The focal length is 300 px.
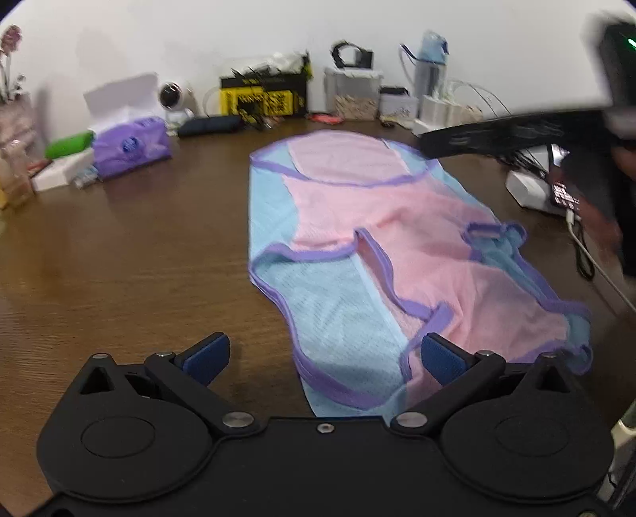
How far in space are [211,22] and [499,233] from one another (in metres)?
0.698

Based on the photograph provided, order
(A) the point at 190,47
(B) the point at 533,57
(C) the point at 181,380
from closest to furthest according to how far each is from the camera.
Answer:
1. (C) the point at 181,380
2. (A) the point at 190,47
3. (B) the point at 533,57

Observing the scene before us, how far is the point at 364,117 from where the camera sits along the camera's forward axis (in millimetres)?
607

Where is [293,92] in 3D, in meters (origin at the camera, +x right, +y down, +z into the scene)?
(-0.067, -0.362, 0.562)

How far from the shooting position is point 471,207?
0.295 metres

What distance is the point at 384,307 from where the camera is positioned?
19.8cm

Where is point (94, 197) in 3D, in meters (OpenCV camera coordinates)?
(-0.340, -0.095, 0.334)

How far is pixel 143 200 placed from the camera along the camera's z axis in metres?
0.320

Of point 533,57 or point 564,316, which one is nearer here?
point 564,316

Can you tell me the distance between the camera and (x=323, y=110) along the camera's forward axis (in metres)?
0.647

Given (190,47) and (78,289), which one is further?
(190,47)

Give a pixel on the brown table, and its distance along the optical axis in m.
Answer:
[119, 255], 0.241 m

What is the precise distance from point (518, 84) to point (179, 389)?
3.379ft

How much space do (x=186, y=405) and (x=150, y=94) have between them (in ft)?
1.641

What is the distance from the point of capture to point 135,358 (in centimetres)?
16.3

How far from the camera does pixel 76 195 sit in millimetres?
344

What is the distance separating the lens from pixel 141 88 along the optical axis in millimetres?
347

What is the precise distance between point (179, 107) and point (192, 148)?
181mm
